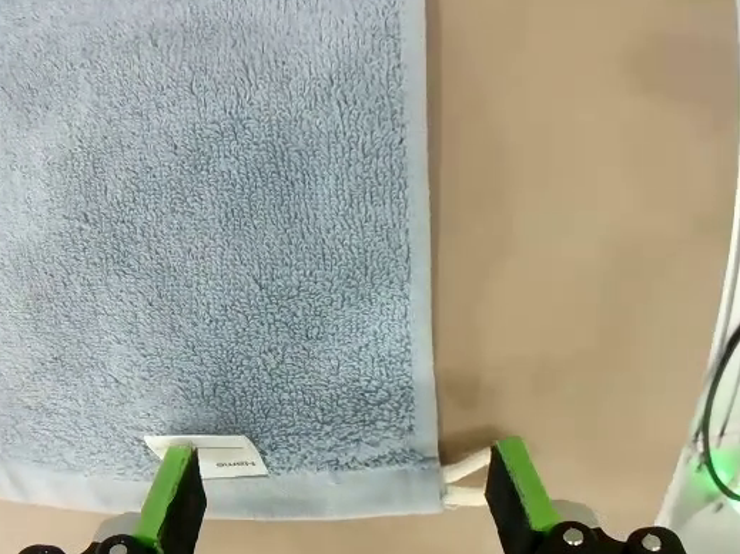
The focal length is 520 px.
<question>Depth of the surface at (706,220) from the viewer? Roughly is fine. Answer in a sentence.</question>
<answer>From where the picture was taken, the surface at (706,220) is about 14 centimetres away.</answer>
<question>Which object lies further away from the lens, the white label located at (228,463) or the towel located at (174,204)? Answer in a sentence.</question>
<answer>Checking the white label located at (228,463) against the towel located at (174,204), the farther from the camera turns out to be the white label.</answer>
<question>how far between the towel located at (174,204) and the white label located at (228,463)
Roughly is fine. Answer in a sentence.</question>
<answer>The segment joining the towel located at (174,204) and the white label located at (228,463) has a length of 8 centimetres.</answer>
<question>What's the camera depth reading for the surface at (27,103)? Roughly is fine. Answer in a sentence.</question>
<answer>From the lens, the surface at (27,103) is about 12 centimetres away.</answer>
<question>I'm trying to figure out if the surface at (461,453) or the surface at (516,141) is closer to the camera. Which? Answer in a sentence.</question>
<answer>In this photo, of the surface at (461,453) and the surface at (516,141), the one closer to the camera is the surface at (516,141).</answer>
